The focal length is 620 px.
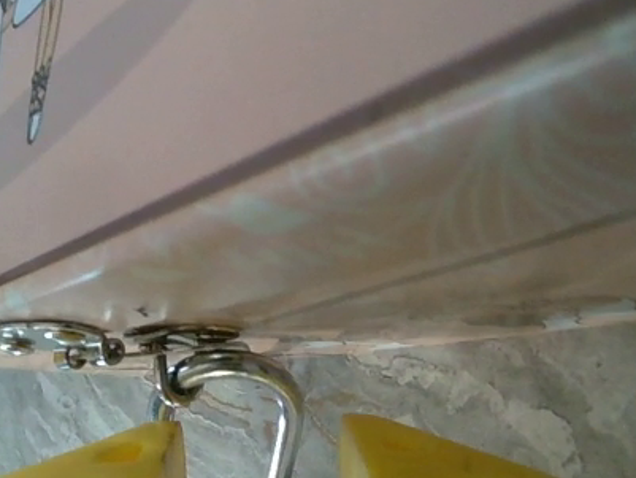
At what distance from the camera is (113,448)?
79mm

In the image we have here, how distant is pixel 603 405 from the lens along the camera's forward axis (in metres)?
0.102

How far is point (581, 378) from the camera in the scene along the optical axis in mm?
105

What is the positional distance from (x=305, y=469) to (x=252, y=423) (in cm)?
2.1

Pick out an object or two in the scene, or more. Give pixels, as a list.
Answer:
- hasp (88, 342)

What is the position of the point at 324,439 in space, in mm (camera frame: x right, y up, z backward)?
(1, -44, -141)

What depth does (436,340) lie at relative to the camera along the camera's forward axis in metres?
0.121

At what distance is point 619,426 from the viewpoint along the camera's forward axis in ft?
0.328

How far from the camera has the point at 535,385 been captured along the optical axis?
11.0 cm

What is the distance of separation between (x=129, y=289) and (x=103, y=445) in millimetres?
23

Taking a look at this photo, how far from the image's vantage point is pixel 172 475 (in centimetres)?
8.2

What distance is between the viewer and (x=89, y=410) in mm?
222

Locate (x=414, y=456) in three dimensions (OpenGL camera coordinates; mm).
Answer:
(11, -26, -77)
